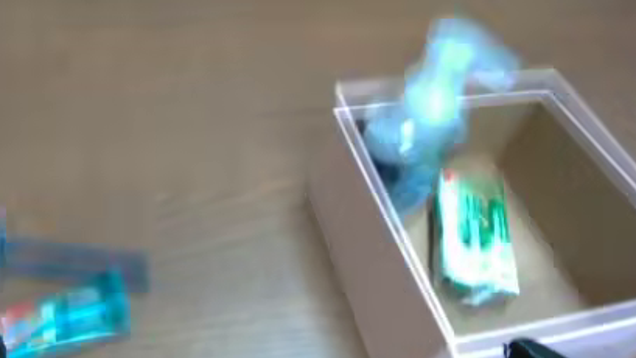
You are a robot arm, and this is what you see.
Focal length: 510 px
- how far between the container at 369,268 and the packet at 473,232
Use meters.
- 0.107 metres
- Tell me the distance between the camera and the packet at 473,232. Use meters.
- 0.398 metres
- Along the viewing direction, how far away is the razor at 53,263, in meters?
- 0.340 metres
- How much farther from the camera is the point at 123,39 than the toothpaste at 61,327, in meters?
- 0.190 metres
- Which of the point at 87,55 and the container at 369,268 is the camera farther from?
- The point at 87,55
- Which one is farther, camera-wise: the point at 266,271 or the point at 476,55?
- The point at 266,271
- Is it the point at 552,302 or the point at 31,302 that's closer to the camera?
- The point at 31,302
